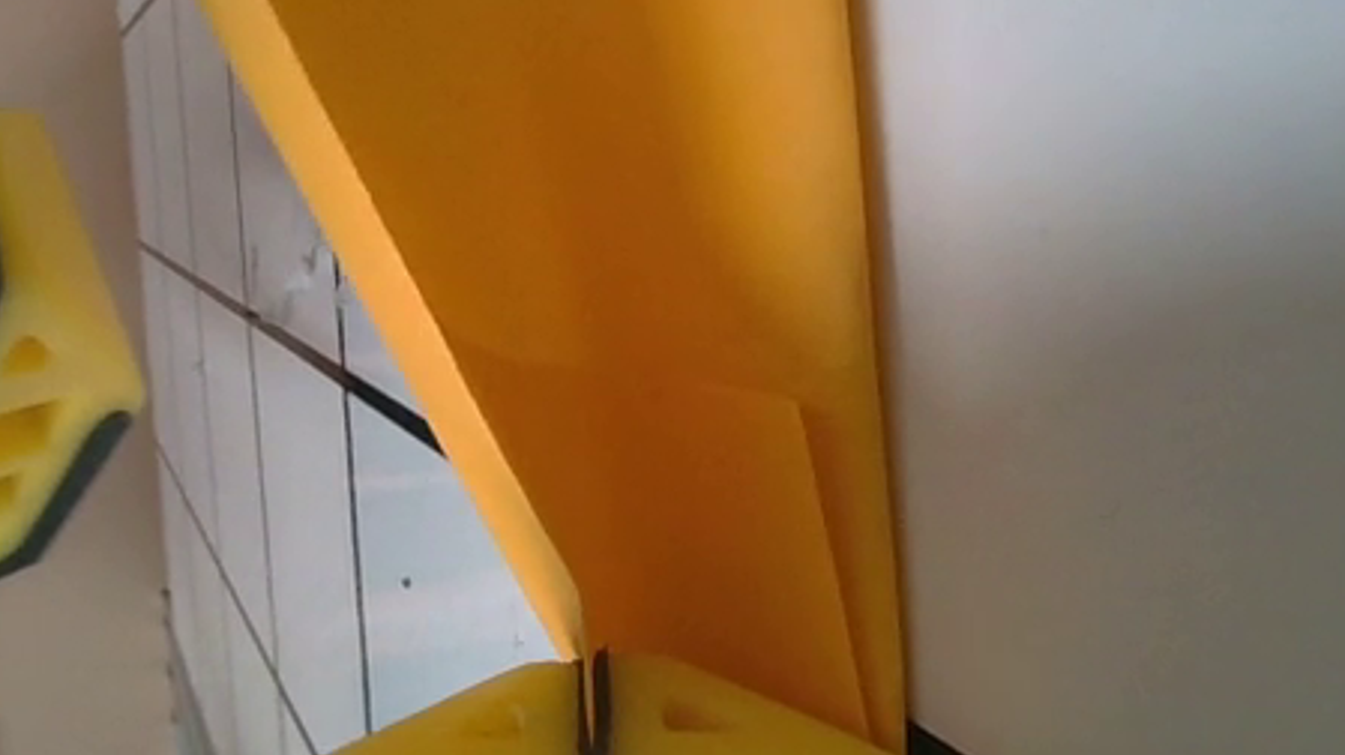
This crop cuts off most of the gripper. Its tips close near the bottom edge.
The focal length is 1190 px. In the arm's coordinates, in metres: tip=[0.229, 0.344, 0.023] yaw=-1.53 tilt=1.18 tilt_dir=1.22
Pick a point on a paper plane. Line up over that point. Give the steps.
Paper plane: at (543, 7)
Where the gripper would land: (743, 692)
Gap right in the picture: about -0.003 m
Gap up in the picture: about 0.056 m
Picture right, in the arm's axes = (cos(yaw), sin(yaw)) = (cos(-1.53), sin(-1.53)) = (0.041, -0.999)
Picture up, in the arm's axes = (-sin(yaw), cos(yaw)) = (0.999, 0.041)
Move = gap right * picture right + gap up * picture up = -0.003 * (0.041, -0.999) + 0.056 * (0.999, 0.041) = (0.056, 0.005) m
Target = tip + move = (0.229, 0.344) + (0.056, 0.005) = (0.285, 0.349) m
Length of the move = sqrt(0.056^2 + 0.005^2) = 0.056 m
Lined up before the move (within 0.02 m)? 0.056 >= 0.02, so no
